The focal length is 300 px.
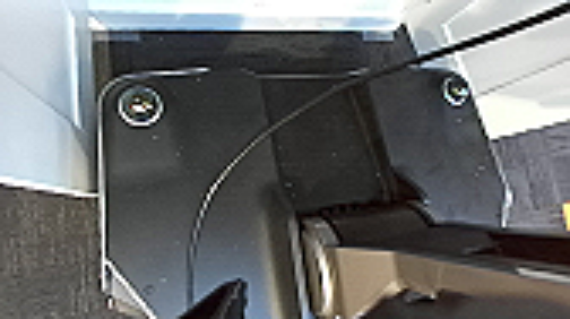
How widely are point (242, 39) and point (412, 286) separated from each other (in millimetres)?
692

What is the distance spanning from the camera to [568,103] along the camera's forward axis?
1.853ft

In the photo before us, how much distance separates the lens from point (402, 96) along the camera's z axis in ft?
1.774

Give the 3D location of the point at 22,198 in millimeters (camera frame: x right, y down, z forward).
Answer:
(-489, 57, 571)

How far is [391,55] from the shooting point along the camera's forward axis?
89.2 centimetres

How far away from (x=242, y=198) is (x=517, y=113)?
0.632m

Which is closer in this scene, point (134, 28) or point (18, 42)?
point (18, 42)

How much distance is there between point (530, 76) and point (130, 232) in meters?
0.770

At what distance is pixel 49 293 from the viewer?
1.839 feet

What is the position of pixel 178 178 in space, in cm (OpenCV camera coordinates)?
(-13.4, 1.3, 39.6)

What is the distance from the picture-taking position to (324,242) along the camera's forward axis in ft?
1.112

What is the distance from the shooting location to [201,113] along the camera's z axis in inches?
16.94

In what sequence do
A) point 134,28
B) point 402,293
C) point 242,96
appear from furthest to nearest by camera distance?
point 134,28
point 242,96
point 402,293

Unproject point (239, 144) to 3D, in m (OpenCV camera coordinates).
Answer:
(-0.059, -0.034, 0.433)

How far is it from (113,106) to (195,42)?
0.386m

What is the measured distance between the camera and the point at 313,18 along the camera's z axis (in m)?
0.776

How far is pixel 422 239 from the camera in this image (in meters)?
0.300

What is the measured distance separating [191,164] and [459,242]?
317 mm

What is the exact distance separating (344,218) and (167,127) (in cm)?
26.0

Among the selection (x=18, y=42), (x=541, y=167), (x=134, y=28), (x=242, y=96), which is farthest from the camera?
(x=541, y=167)

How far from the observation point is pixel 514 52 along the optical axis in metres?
0.629

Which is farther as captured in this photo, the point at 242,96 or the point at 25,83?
the point at 242,96

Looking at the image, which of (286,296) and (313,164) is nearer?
(286,296)
